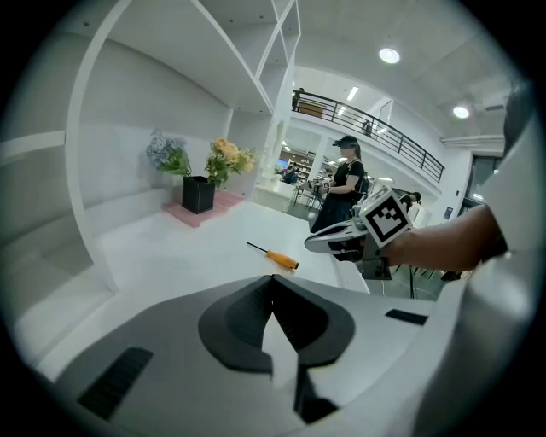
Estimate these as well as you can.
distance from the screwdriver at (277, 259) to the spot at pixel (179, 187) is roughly 499 millimeters
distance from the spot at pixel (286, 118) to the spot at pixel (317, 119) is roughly 2438 millimeters
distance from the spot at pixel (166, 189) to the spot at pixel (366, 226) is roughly 624 millimeters
